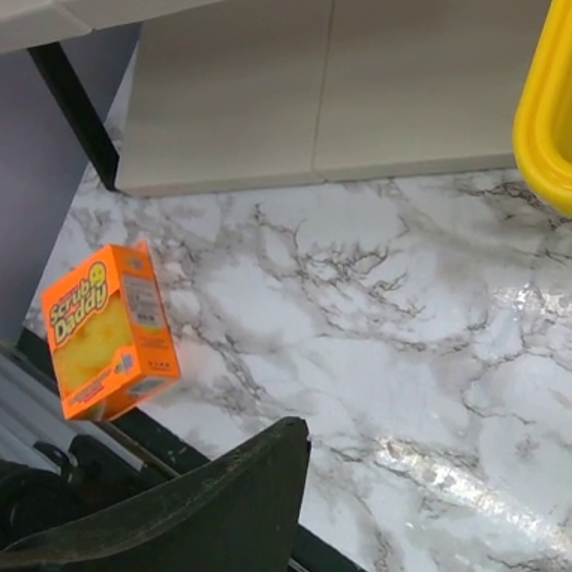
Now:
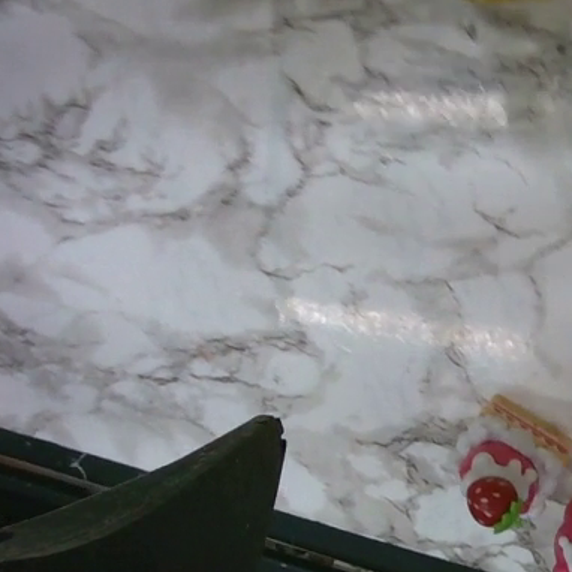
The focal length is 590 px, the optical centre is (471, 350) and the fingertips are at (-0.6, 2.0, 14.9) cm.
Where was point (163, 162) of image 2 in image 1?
[422, 309]
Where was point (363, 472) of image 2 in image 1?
out of view
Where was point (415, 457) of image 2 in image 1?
out of view
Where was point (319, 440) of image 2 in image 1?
[457, 546]
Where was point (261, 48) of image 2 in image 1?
[523, 262]
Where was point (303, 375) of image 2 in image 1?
[464, 490]
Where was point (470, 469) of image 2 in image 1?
out of view
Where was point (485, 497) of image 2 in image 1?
out of view
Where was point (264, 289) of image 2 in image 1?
[460, 417]
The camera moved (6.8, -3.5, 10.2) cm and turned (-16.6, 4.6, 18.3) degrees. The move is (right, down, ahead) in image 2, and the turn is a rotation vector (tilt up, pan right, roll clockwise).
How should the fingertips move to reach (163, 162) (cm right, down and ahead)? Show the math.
Same point in image 1: (422, 309)
Lens distortion: small
Without the rotation = (422, 309) rotated by (16.6, -4.6, -18.3) degrees = (330, 157)
Shift in x = 330 - 163 = 167 px
Pixels from centre = 330 - 471 = -141 px
Depth = (focal length · move right - pixels from centre · move ahead) / shift = (590 · 6.8 - (-141) · 10.2) / 167 = (4012 - (-1438.2)) / 167 = 5450.2 / 167 = 32.6 cm
Right of the camera ≈ -17.2 cm
Down from the camera ≈ -10.5 cm
From the fingertips = (right, down, depth) - fingertips = (-17.2, -10.5, 32.6) - (-0.6, 2.0, 14.9) = (-16.6, -12.5, 17.7) cm
Would the fingertips close on that exact spot? no
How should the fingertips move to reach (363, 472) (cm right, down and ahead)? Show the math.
Same point in image 1: out of view, so can't triangulate
Depth ≈ 33.8 cm
Right of the camera = (x - centre x) · depth / focal length = (363 - 471) · 33.8 / 590 = -6.2 cm
Down from the camera = (y - centre y) · depth / focal length = (472 - 350) · 33.8 / 590 = 7.0 cm
From the fingertips = (right, down, depth) - fingertips = (-6.2, 7.0, 33.8) - (-0.6, 2.0, 14.9) = (-5.6, 5.0, 18.9) cm
Would the fingertips close on that exact spot? no
